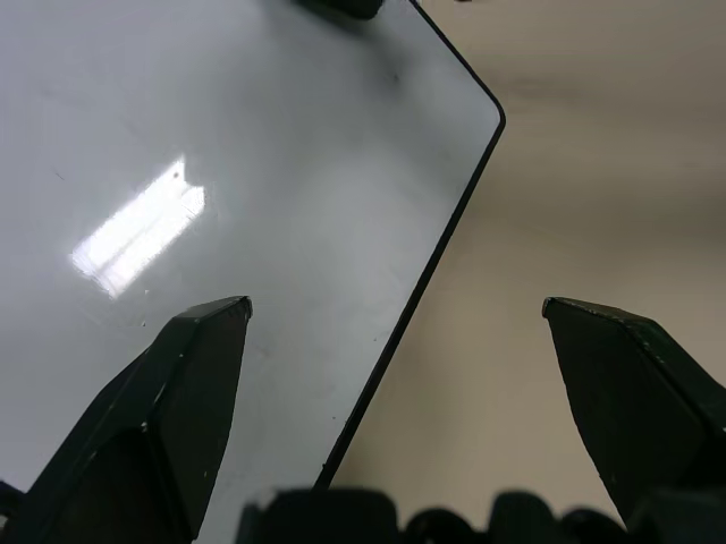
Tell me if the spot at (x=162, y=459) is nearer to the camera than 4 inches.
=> yep
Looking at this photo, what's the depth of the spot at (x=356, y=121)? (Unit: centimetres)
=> Close to 18.8 centimetres.
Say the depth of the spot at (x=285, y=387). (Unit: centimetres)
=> It's 13.7 centimetres away.
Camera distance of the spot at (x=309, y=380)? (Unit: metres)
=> Looks like 0.143 metres.
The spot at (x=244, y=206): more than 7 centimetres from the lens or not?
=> yep
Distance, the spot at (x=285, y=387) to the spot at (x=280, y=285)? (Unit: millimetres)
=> My estimate is 33 millimetres.
